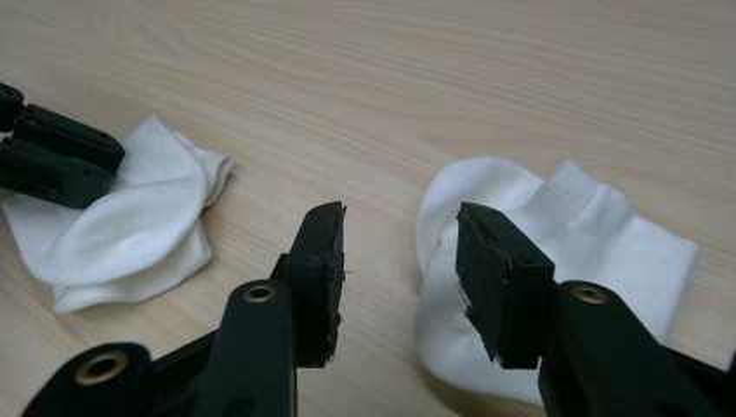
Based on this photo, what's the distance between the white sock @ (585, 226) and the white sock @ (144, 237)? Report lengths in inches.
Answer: It's about 6.7 in.
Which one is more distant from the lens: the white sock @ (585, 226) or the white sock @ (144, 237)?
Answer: The more distant is the white sock @ (144, 237).
